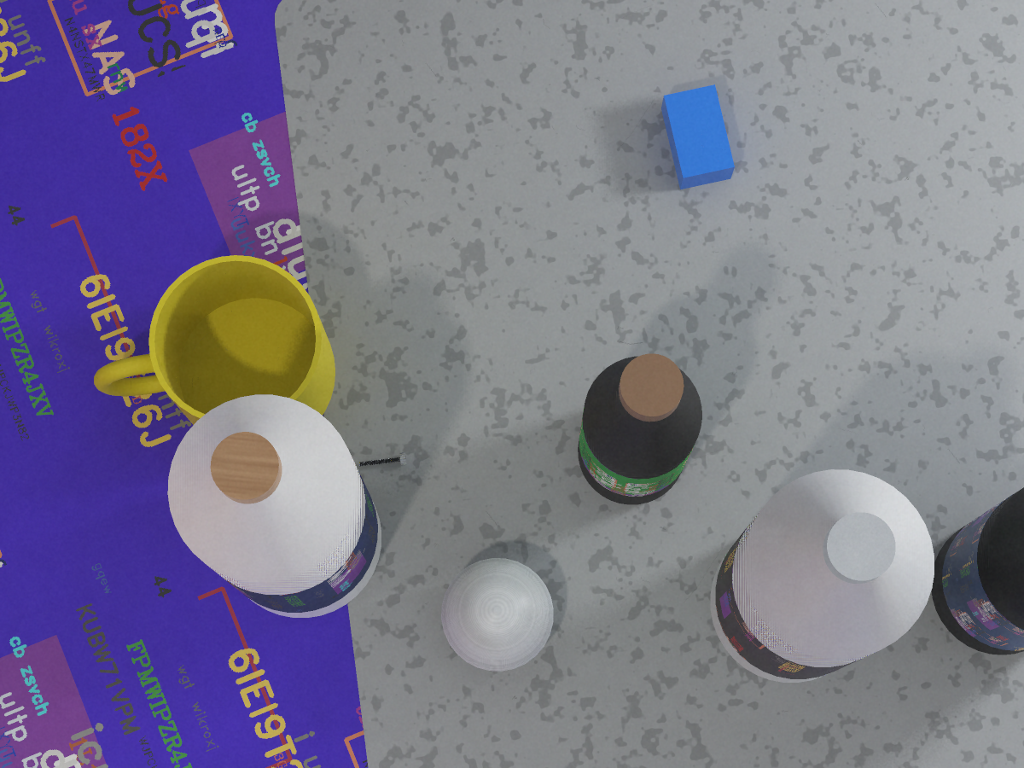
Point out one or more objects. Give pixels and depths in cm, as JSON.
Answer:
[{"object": "block", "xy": [697, 136], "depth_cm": 147.9}, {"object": "bolt", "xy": [385, 461], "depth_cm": 147.4}]

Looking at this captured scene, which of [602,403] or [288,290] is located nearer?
[602,403]

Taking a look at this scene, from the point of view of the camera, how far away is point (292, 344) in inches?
58.47

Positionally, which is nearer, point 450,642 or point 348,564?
point 348,564

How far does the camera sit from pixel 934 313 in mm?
1491

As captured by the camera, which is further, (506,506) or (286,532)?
(506,506)

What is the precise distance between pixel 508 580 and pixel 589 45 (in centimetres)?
31.8

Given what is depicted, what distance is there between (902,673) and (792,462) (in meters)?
0.13

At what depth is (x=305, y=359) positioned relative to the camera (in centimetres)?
148.4

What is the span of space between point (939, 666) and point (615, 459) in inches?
9.90

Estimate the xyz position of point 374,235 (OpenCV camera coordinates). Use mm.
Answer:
(-78, -83, 1499)

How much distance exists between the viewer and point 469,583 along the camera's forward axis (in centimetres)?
141.5

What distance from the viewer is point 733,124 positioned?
1509 millimetres

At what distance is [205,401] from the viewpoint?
1.48m

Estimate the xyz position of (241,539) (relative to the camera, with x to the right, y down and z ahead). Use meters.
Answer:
(-0.123, 0.071, 1.209)

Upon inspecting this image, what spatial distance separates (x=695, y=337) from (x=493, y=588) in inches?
7.58

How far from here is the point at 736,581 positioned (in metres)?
1.29

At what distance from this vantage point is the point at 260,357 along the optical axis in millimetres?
1484
